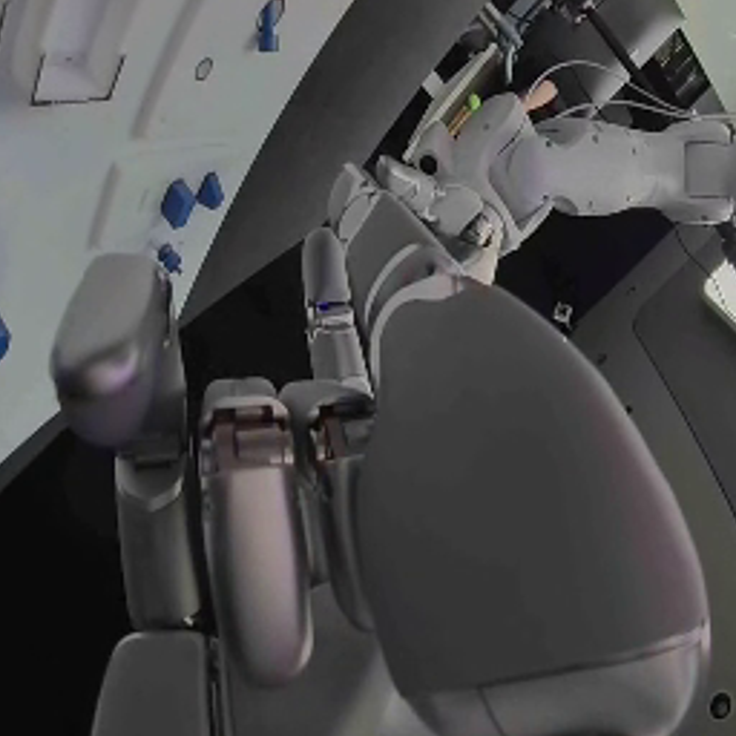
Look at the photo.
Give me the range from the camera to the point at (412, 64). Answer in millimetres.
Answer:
516 millimetres
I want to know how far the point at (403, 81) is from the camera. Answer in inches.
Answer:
21.4 inches
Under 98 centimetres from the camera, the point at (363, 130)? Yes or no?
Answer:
yes
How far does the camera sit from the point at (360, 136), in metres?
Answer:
0.578 metres
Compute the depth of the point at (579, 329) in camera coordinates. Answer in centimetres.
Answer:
256.5 centimetres
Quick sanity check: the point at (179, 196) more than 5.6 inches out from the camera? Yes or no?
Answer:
yes
